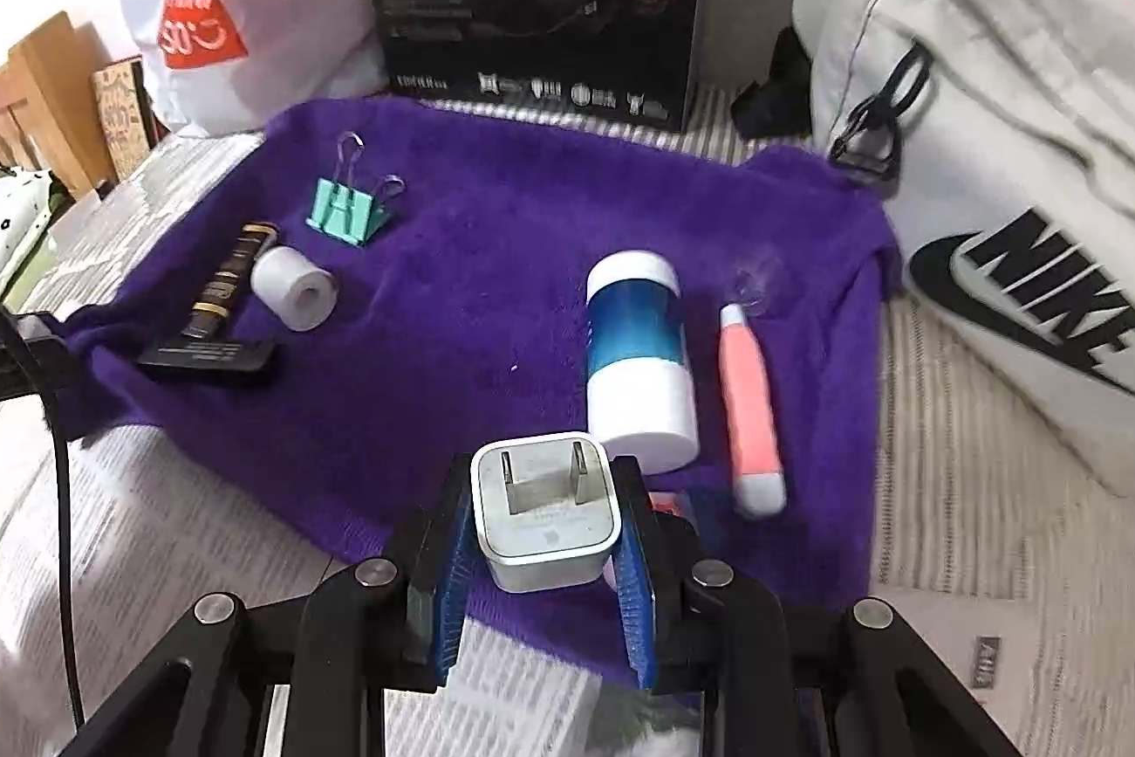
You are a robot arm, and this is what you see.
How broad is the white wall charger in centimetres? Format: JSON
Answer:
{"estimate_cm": 2.7}
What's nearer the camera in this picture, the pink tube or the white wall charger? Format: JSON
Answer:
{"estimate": "white wall charger"}
